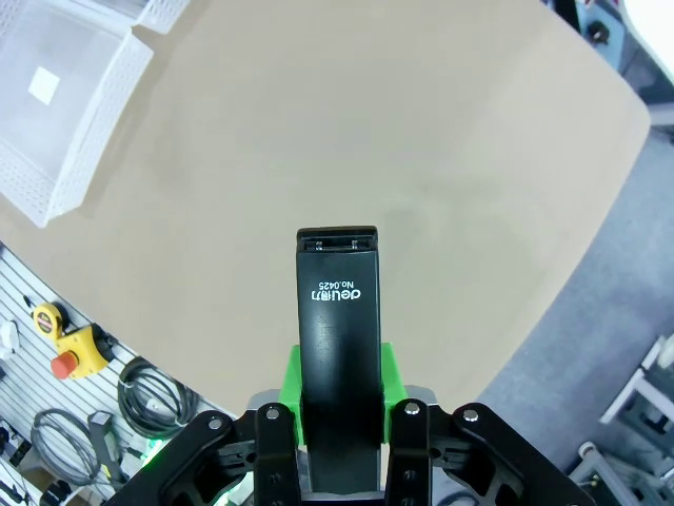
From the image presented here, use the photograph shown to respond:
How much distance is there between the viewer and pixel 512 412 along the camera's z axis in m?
1.493

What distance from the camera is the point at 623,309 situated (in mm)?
1373

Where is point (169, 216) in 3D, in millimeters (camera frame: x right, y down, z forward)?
(-176, -46, 372)

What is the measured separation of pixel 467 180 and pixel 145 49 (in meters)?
0.349

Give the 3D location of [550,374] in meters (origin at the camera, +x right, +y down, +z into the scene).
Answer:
(0.929, 0.498, 1.446)

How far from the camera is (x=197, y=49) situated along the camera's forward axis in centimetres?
32.9

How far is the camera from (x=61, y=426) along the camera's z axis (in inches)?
24.11

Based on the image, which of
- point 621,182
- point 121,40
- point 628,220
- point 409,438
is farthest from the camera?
point 628,220

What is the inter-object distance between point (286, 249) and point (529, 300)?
27.0cm

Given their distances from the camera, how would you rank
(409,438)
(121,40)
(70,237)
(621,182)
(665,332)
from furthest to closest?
(665,332)
(70,237)
(621,182)
(121,40)
(409,438)

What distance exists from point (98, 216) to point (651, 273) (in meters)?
1.960

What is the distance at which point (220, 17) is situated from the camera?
32.0cm

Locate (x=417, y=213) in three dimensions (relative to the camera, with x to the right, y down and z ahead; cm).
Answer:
(7.8, -4.6, 36.8)

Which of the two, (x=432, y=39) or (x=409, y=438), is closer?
(x=409, y=438)

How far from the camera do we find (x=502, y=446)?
3.30 inches

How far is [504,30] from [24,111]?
56.8 centimetres

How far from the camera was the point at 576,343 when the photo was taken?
1.410 metres

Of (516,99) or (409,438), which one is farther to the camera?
(516,99)

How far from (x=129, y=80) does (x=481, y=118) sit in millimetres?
355

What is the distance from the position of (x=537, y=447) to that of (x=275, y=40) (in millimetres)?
1967

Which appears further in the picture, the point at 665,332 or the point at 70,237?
the point at 665,332

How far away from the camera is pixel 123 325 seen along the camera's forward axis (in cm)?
40.5

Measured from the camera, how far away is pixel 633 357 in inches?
56.38
